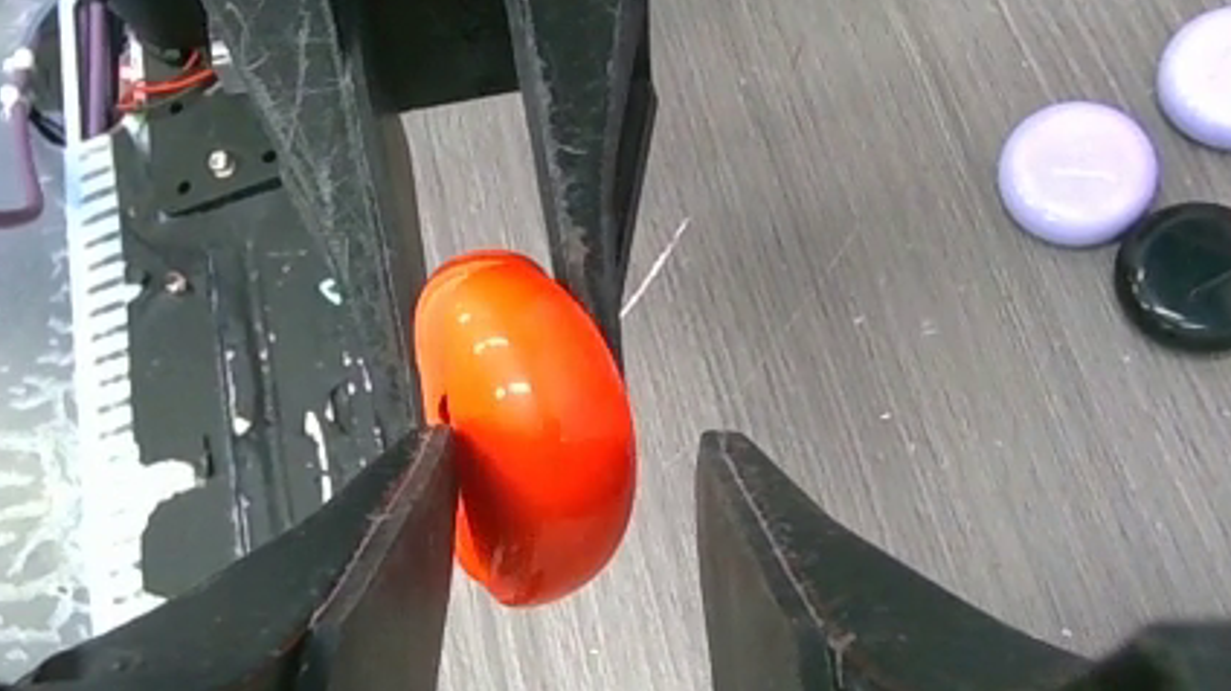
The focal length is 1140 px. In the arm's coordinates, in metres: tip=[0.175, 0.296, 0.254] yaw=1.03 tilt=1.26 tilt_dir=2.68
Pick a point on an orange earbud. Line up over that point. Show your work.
Orange earbud: pixel (521, 373)
Where the gripper would land: (574, 451)
Offset right in the picture ≈ -0.004 m
Offset up in the picture ≈ 0.007 m
Picture right, in the arm's axes = (cos(yaw), sin(yaw)) = (cos(1.03), sin(1.03)) = (0.515, 0.857)
Picture up, in the arm's axes = (-sin(yaw), cos(yaw)) = (-0.857, 0.515)
Move = offset right * picture right + offset up * picture up = -0.004 * (0.515, 0.857) + 0.007 * (-0.857, 0.515) = (-0.008, 0.000) m
New position = tip + move = (0.175, 0.296) + (-0.008, 0.000) = (0.167, 0.296) m
Distance to move = sqrt((-0.008)^2 + 0.000^2) = 0.008 m
Lined up to begin with (within 0.02 m)? 0.008 < 0.02, so yes
